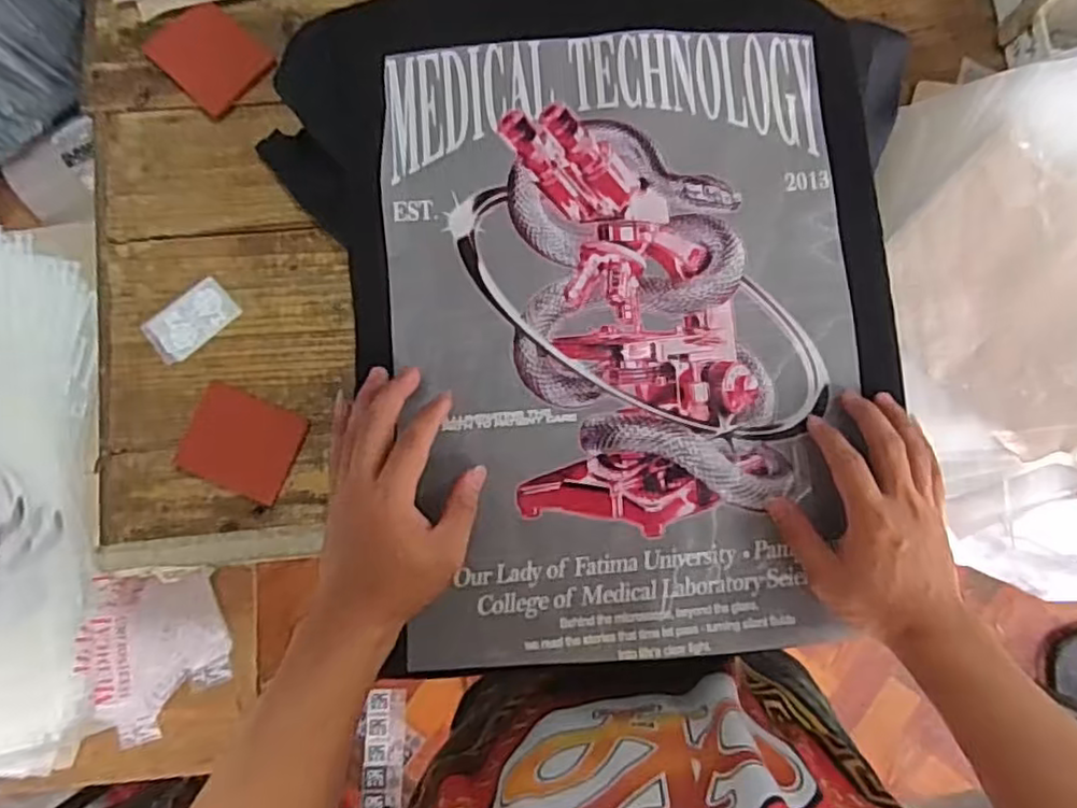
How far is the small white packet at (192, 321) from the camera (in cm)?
61.8
